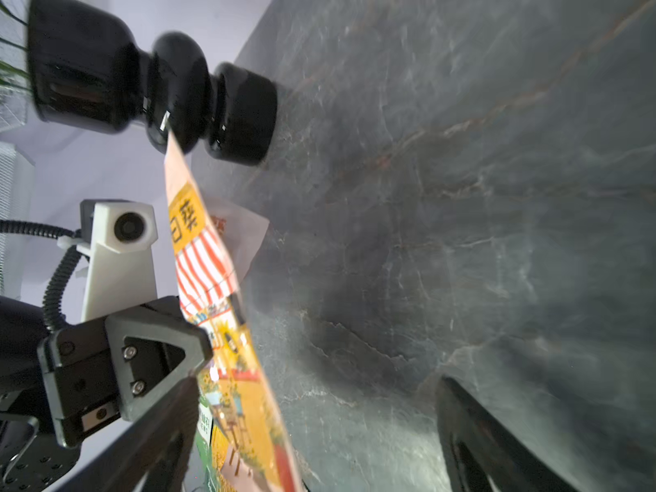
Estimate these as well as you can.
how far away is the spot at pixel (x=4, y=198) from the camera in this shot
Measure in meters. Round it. 0.43 m.
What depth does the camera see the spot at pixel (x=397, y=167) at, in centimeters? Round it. 15 cm.
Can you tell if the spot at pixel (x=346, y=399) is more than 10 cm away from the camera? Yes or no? Yes.
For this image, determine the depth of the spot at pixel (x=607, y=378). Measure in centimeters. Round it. 9 cm.
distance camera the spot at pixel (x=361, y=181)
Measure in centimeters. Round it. 17 cm.
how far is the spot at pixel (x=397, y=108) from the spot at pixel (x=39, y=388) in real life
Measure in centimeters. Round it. 29 cm.
